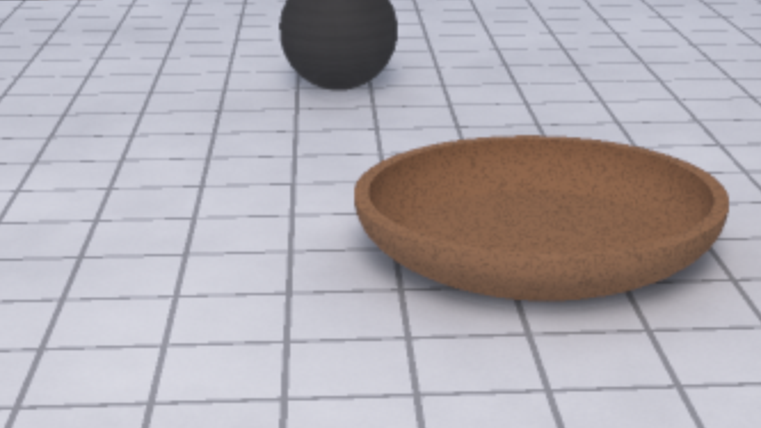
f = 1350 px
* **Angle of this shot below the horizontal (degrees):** 20
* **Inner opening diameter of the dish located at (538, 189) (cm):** 8.2
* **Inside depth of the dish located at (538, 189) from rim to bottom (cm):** 1.2
